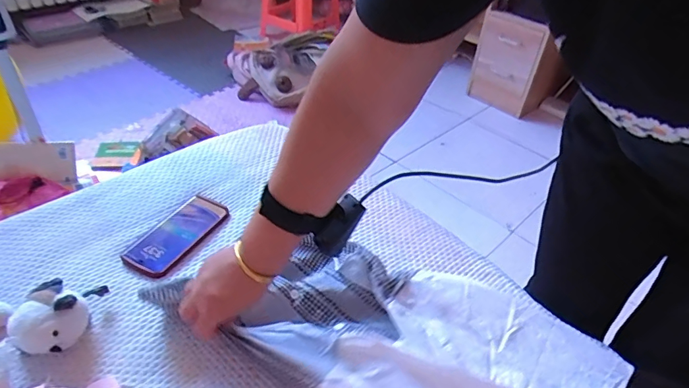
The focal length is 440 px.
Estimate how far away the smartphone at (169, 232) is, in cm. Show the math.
Opposite edges: (135, 270), (213, 200)
Real size parallel to the image plane ≈ 16.8 cm
Size in the image = sqrt((213 - 135)^2 + (270 - 200)^2) = 105 px
Distance from the camera = focal length * real size / size in the image = 440 * 16.8 / 105 = 70.4 cm
